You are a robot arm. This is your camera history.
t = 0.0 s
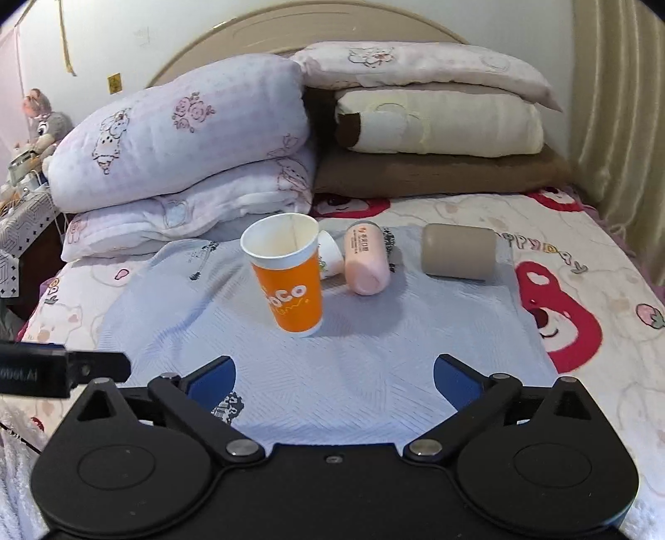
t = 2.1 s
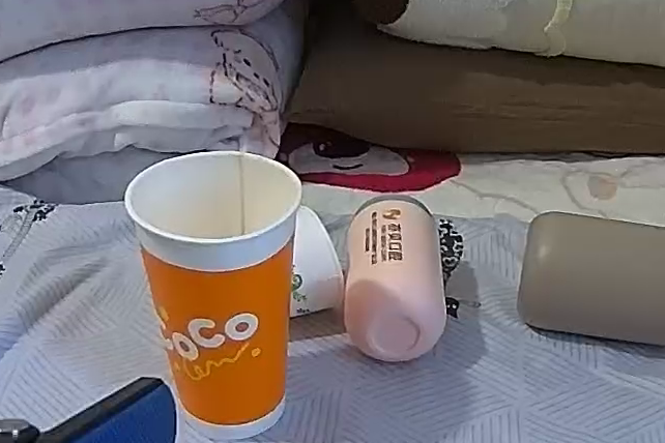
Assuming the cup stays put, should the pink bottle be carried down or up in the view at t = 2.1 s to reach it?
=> up
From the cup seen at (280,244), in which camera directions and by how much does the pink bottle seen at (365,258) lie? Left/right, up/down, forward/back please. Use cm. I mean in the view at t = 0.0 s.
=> 10 cm to the right / 1 cm down / 4 cm forward
